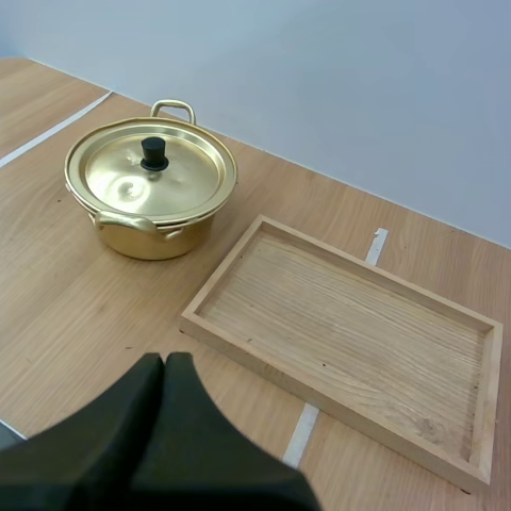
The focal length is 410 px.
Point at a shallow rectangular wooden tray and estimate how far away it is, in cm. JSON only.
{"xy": [216, 279], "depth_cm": 38.8}
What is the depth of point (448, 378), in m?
0.358
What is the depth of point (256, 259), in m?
0.430
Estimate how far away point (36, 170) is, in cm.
50.4
